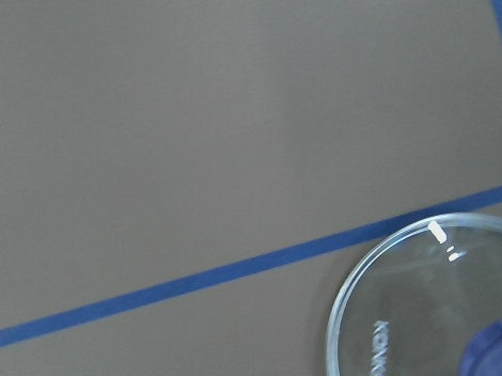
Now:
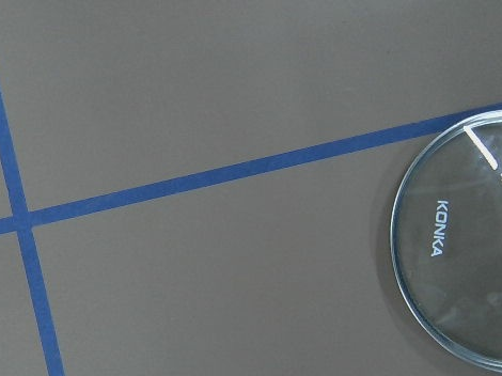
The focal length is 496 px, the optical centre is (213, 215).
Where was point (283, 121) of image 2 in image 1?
[205, 235]
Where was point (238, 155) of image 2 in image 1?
[157, 276]
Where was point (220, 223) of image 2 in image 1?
[139, 352]
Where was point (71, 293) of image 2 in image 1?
out of view
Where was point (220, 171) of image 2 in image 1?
[137, 294]
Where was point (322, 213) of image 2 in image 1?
[251, 335]
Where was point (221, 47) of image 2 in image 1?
[133, 157]
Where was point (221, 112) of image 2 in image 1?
[136, 229]
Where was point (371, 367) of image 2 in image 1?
out of view
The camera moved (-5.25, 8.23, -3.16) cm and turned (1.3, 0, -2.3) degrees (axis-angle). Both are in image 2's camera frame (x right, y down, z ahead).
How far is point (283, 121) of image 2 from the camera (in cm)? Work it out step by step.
Same point in image 1: (205, 235)
Lens distortion: small
Without the rotation = (205, 235) rotated by (-1.3, 0, 2.3) degrees = (204, 246)
Parallax in y = 246 - 121 = 125 px
Pixels from centre = 246 - 215 = 31 px
Depth = (focal length · move down - pixels from centre · move ahead) / parallax = (496 · 8.23 - 31 · (-3.16)) / 125 = (4082.08 - (-97.96)) / 125 = 4180.04 / 125 = 33.4 cm
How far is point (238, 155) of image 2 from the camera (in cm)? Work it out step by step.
Same point in image 1: (157, 276)
Lens distortion: small
Without the rotation = (157, 276) rotated by (-1.3, 0, 2.3) degrees = (154, 285)
Parallax in y = 285 - 155 = 130 px
Pixels from centre = 285 - 215 = 70 px
Depth = (focal length · move down - pixels from centre · move ahead) / parallax = (496 · 8.23 - 70 · (-3.16)) / 130 = (4082.08 - (-221.2)) / 130 = 4303.28 / 130 = 33.1 cm
